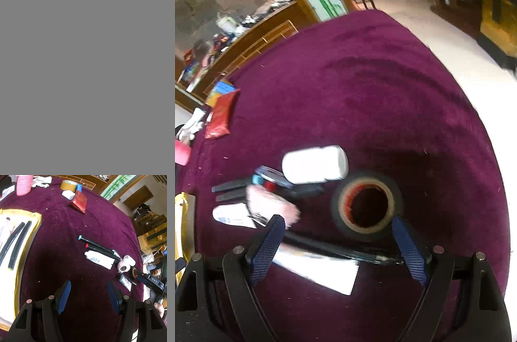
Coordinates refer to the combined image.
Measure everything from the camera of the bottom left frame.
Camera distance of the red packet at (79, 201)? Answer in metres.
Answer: 0.272 m, roughly.
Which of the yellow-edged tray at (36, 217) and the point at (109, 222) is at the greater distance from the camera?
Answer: The point at (109, 222), it's more distant.
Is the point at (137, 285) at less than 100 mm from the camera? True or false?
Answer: false
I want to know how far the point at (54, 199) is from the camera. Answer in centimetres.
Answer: Roughly 26.1 cm.
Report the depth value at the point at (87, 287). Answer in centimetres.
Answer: Roughly 20.6 cm.
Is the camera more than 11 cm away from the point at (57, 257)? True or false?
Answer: true
